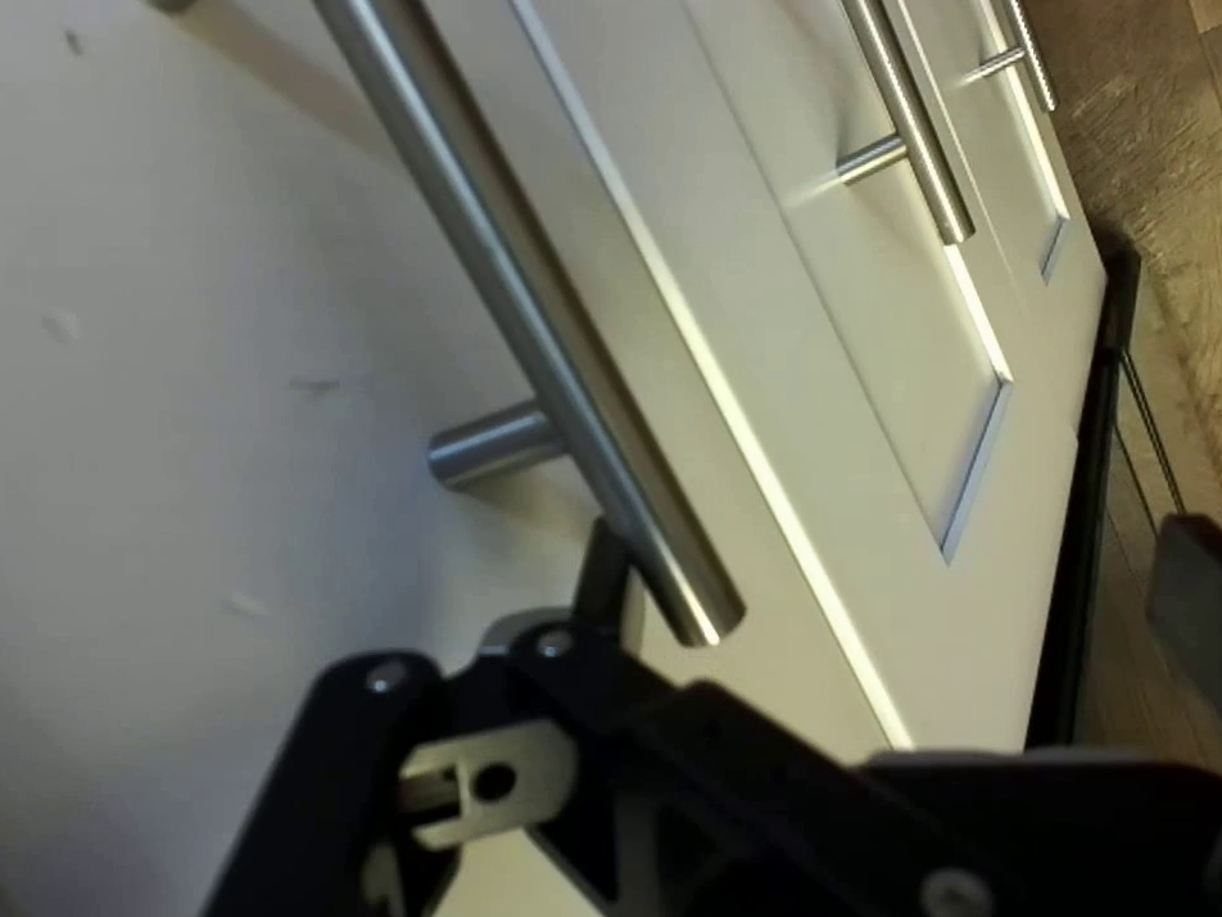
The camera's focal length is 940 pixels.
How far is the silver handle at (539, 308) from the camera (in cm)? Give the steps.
Real span ≈ 1.2 cm
Opposite edges: (500, 330), (574, 289)
Apparent span = √((574 - 500)² + (330 - 289)²) = 85 px
Depth = focal length · real span / apparent span = 940 · 1.2 / 85 = 13.3 cm
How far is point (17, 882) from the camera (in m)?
0.094
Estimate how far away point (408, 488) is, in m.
0.144
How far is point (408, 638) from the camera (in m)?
0.138
